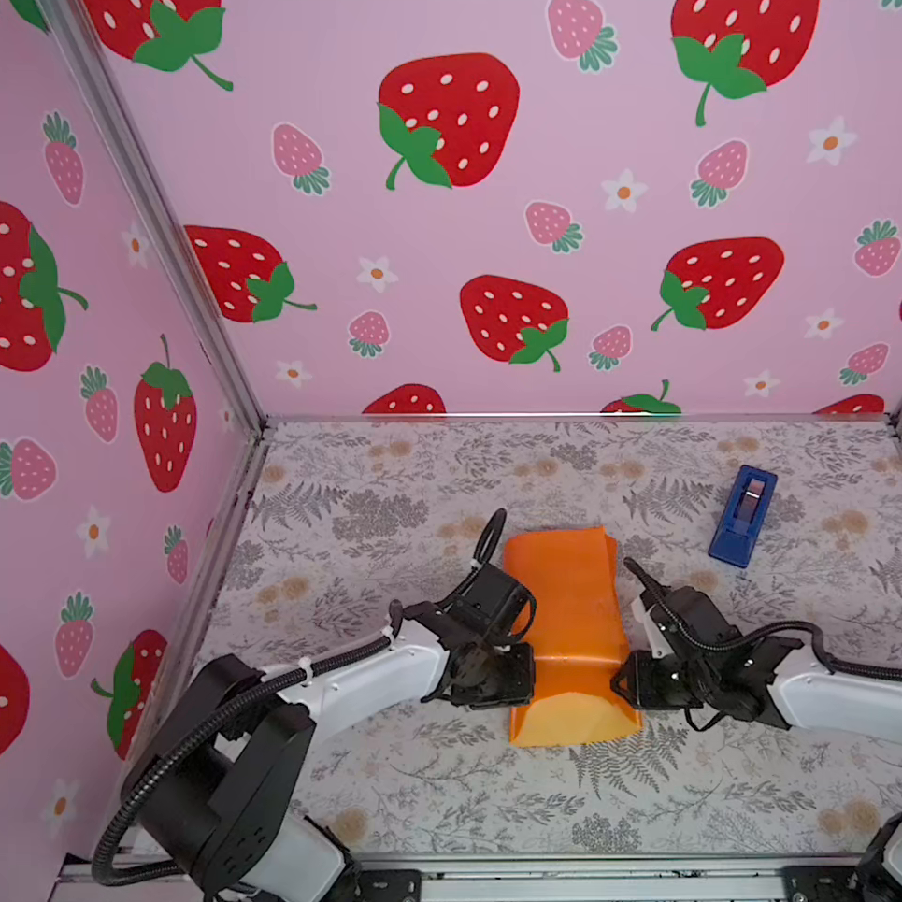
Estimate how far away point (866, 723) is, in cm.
56.3
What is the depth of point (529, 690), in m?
0.787
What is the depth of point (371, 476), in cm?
116.4
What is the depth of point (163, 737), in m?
0.466
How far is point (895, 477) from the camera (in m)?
1.168
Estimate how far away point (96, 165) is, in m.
0.851
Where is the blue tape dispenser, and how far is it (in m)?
(735, 538), 1.010 m
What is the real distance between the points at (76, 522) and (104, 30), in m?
0.576
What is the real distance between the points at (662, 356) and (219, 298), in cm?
72.9
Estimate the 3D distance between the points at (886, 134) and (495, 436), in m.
0.732
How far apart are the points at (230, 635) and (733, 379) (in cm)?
91.4
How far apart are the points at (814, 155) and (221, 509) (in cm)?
107.0
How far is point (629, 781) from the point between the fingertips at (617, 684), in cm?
11.7
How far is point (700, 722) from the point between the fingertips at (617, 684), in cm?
11.8
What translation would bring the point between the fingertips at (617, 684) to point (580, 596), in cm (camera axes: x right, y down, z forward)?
-4.6, -11.0, 2.8
